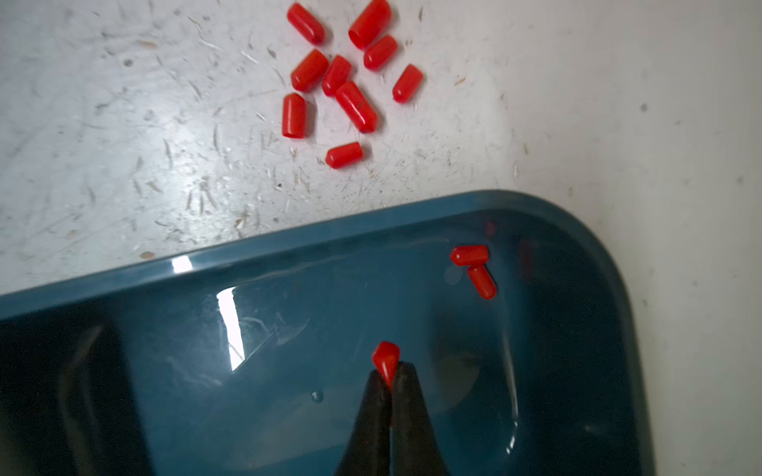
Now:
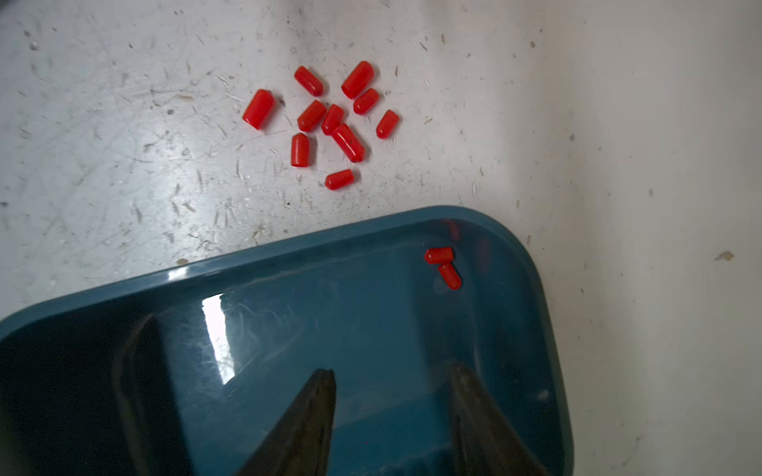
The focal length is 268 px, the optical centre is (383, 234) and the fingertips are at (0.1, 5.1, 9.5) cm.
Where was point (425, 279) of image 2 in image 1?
[450, 285]
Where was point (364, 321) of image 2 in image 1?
[372, 333]
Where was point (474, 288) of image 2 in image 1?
[513, 297]
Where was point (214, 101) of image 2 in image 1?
[184, 50]
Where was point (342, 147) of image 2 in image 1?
[348, 114]
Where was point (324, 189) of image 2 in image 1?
[325, 167]
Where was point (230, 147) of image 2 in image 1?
[206, 111]
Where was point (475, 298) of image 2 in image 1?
[513, 309]
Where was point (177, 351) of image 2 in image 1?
[142, 366]
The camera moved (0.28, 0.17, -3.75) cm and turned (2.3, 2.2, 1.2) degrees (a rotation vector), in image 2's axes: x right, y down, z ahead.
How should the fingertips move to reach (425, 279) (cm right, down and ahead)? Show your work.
In image 1: (450, 285)
Lens distortion: small
Without the rotation = (450, 285) rotated by (-2.3, -2.2, -1.2) degrees = (441, 294)
Parallax in x = 441 - 425 = 16 px
Pixels from centre = 441 - 383 = 58 px
Depth = (focal length × move right - pixels from centre × move ahead) / parallax = (268 × 0.28 - 58 × (-3.75)) / 16 = (75.04 - (-217.5)) / 16 = 292.54 / 16 = 18.3 cm
Right of the camera ≈ 2.9 cm
Down from the camera ≈ 2.9 cm
From the fingertips = (right, down, depth) - fingertips = (2.9, 2.9, 18.3) - (0.1, 5.1, 9.5) = (2.8, -2.2, 8.8) cm
Between the fingers? no
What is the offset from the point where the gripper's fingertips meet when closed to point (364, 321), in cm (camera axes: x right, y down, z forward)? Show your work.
In image 1: (372, 333)
Lens distortion: small
Without the rotation = (372, 333) rotated by (-2.3, -2.2, -1.2) degrees = (364, 346)
Parallax in y = 346 - 321 = 25 px
Pixels from centre = 346 - 234 = 112 px
Depth = (focal length × move down - pixels from centre × move ahead) / parallax = (268 × 0.17 - 112 × (-3.75)) / 25 = (45.56 - (-420)) / 25 = 465.56 / 25 = 18.6 cm
Right of the camera ≈ -1.3 cm
Down from the camera ≈ 5.6 cm
From the fingertips = (right, down, depth) - fingertips = (-1.3, 5.6, 18.6) - (0.1, 5.1, 9.5) = (-1.4, 0.5, 9.1) cm
Between the fingers? no
